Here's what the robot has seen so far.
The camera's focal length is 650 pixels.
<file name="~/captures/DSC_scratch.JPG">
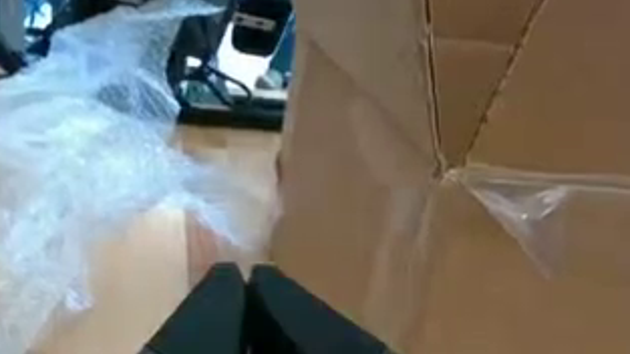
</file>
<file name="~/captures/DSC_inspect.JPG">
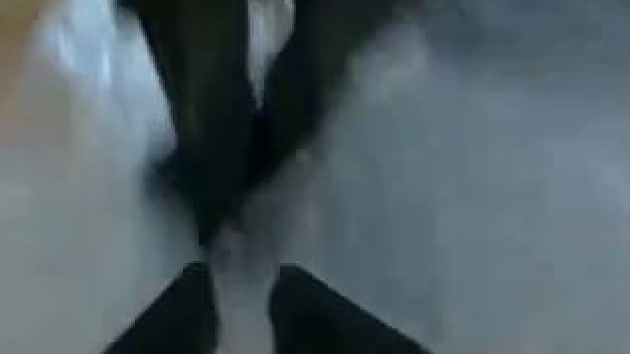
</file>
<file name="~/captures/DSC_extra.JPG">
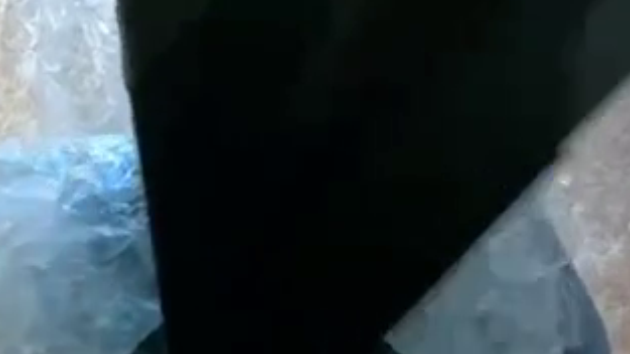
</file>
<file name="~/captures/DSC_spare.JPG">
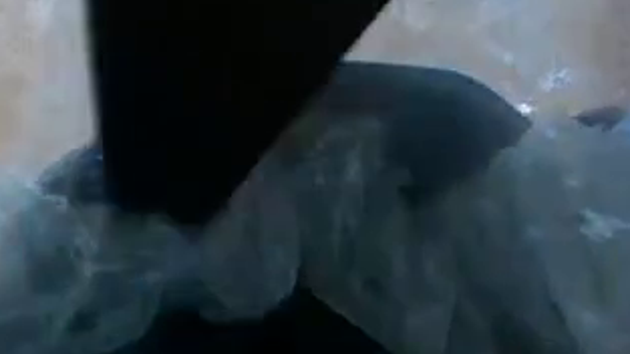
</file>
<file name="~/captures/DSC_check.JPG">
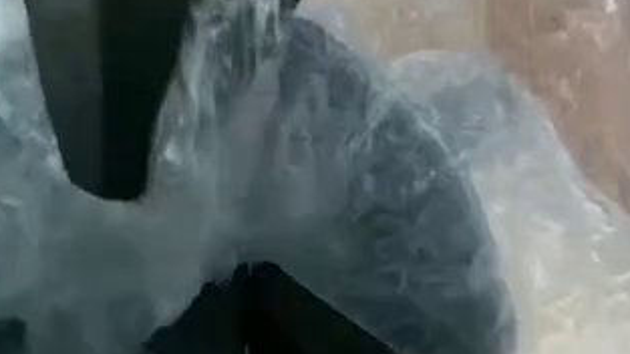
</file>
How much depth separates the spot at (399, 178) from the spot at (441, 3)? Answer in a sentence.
Measured from the camera, the spot at (441, 3) sits behind the spot at (399, 178) by 0.069 m.

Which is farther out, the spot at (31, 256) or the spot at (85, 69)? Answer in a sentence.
From the camera's viewpoint, the farther of the spot at (31, 256) and the spot at (85, 69) is the spot at (31, 256).

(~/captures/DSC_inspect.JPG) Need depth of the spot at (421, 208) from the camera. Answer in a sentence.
The distance between the lens and the spot at (421, 208) is 0.274 m.

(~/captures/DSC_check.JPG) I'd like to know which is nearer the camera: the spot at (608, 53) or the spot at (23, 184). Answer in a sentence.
Of the spot at (608, 53) and the spot at (23, 184), nearest the camera position is the spot at (23, 184).

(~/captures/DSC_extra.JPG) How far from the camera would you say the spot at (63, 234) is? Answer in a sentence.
The photo places the spot at (63, 234) at a depth of 0.166 m.

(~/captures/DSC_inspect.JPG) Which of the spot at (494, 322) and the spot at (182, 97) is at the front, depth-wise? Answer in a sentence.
In the depth comparison of the spot at (494, 322) and the spot at (182, 97), the closer one is the spot at (182, 97).

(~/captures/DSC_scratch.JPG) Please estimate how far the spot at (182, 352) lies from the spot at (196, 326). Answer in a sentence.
From the spot at (182, 352) to the spot at (196, 326) it is 0.007 m.

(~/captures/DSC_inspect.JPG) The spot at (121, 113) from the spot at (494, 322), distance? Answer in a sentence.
The estimated distance from the spot at (494, 322) to the spot at (121, 113) is 0.172 m.

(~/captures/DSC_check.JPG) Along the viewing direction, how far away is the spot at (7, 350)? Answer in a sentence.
The depth of the spot at (7, 350) is 0.104 m.

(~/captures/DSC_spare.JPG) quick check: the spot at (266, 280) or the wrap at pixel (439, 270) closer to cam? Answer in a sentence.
Looking at the spot at (266, 280) and the wrap at pixel (439, 270), what sits nearer the lens is the spot at (266, 280).

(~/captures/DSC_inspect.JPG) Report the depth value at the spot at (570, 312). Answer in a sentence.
The camera is separated from the spot at (570, 312) by 0.259 m.

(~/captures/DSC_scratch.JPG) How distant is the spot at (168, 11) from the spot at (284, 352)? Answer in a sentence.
The real-world distance between the spot at (284, 352) and the spot at (168, 11) is approximately 0.508 m.

